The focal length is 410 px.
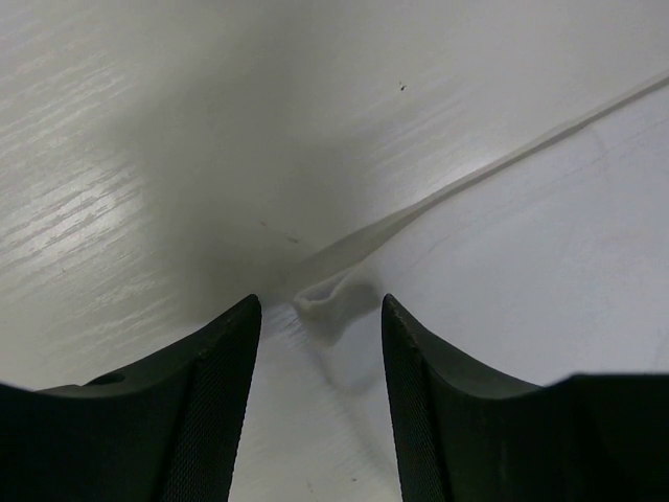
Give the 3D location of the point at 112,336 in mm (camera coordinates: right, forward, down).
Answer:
(-76, 138, 28)

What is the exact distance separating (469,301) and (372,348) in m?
0.047

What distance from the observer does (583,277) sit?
0.193 meters

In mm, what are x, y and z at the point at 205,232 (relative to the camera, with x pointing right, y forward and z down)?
(-43, 136, -7)

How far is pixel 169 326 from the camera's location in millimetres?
143

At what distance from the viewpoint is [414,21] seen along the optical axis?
132mm

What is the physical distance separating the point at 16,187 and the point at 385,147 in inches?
4.49

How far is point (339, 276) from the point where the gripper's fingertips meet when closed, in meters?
0.013

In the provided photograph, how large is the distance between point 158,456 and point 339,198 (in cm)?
10.1

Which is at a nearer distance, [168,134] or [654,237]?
[168,134]

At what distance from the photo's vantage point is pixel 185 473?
0.076 m

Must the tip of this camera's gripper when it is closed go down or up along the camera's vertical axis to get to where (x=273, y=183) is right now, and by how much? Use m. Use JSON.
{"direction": "up", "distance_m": 0.040}

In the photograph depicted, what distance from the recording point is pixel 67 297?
0.428ft

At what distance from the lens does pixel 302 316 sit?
0.514 ft

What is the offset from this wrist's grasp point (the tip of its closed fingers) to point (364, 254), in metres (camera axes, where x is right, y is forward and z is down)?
(0.017, 0.006, -0.017)

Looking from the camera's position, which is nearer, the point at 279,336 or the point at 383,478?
the point at 279,336

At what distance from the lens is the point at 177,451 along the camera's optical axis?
0.233 feet

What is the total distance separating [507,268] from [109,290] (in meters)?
0.155

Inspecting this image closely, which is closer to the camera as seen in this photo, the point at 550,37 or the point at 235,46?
the point at 235,46

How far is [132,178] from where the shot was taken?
0.408ft

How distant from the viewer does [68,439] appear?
0.048 m

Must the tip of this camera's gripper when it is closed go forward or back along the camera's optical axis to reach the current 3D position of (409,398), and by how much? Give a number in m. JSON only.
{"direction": "back", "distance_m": 0.063}

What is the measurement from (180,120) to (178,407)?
0.284 ft

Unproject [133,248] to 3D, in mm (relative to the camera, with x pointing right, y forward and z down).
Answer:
(-65, 131, -2)

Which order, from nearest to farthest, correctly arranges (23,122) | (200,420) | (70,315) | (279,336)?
1. (200,420)
2. (23,122)
3. (70,315)
4. (279,336)

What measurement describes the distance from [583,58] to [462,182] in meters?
0.066

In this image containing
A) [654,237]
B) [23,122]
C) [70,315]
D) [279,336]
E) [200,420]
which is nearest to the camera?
[200,420]
